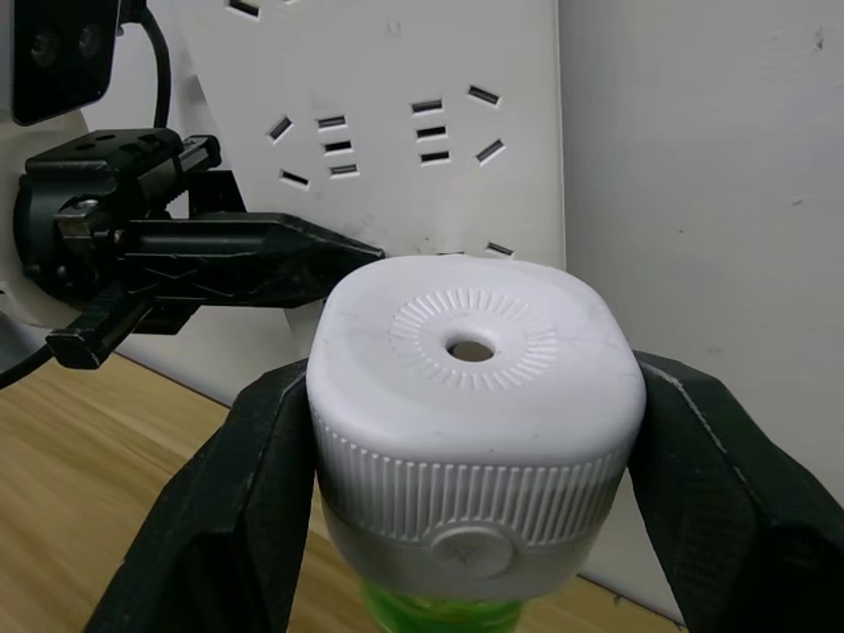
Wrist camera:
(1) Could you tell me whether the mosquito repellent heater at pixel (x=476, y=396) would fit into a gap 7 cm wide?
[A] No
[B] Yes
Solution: [B] Yes
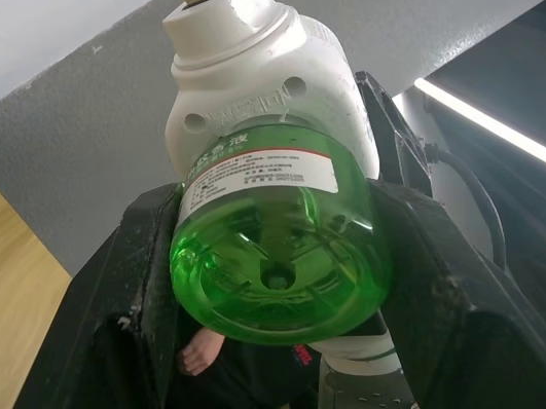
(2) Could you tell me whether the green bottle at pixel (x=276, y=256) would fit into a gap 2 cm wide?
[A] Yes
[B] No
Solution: [B] No
